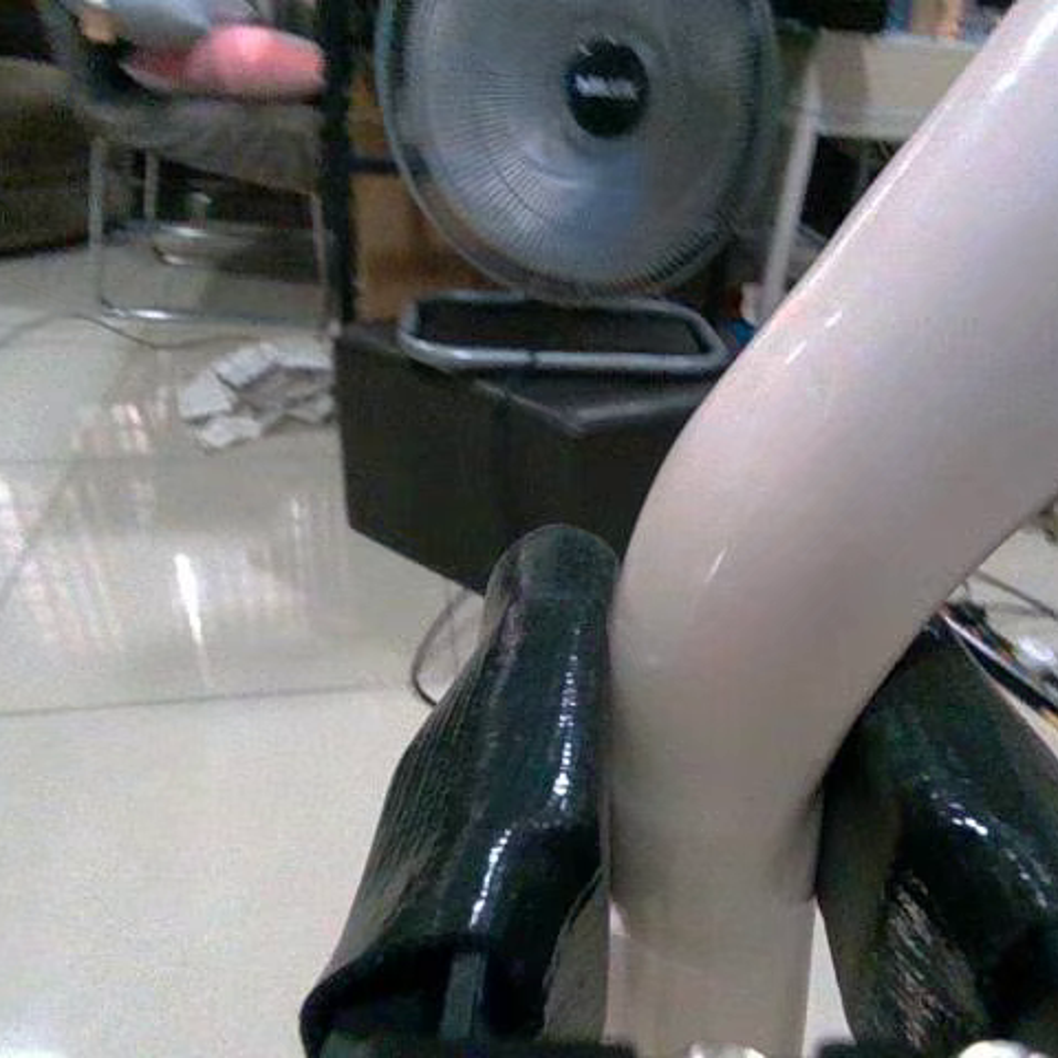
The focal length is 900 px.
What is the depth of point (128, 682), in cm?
94.8
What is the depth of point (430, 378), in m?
1.00
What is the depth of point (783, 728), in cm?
6.7
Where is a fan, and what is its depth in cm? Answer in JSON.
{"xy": [578, 142], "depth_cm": 92.8}
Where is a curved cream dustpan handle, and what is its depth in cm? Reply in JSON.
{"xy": [818, 463], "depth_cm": 6.0}
